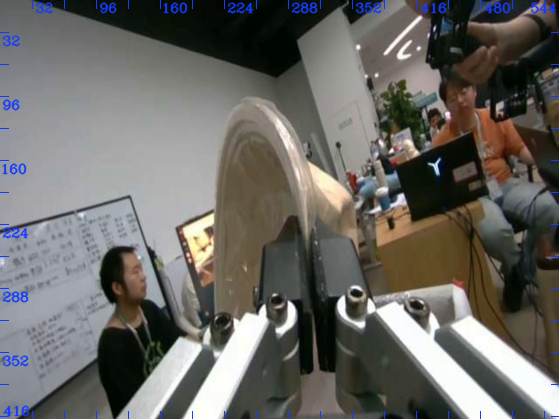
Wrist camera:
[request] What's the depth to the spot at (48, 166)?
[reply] ~7.4 feet
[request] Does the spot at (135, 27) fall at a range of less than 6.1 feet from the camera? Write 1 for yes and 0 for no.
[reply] 0
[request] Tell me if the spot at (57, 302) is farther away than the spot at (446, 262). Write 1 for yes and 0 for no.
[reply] 1
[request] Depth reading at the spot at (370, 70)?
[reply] ~18.4 feet
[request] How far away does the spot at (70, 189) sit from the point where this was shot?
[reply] ~7.7 feet
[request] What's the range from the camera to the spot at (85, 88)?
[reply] ~8.7 feet
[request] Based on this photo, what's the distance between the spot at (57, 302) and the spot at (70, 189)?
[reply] ~2.4 feet
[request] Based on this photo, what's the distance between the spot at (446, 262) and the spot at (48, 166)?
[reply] ~9.3 feet
